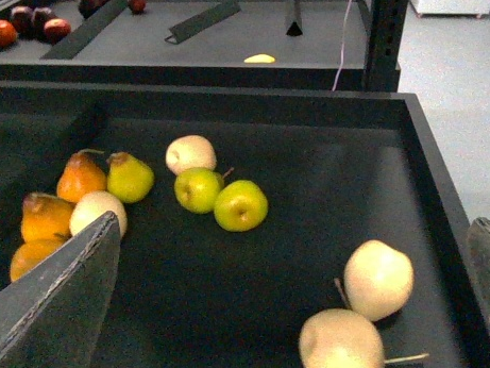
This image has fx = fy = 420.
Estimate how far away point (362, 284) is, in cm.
47.2
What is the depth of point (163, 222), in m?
0.65
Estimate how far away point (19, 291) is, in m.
0.07
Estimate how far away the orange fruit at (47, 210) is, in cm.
60.6
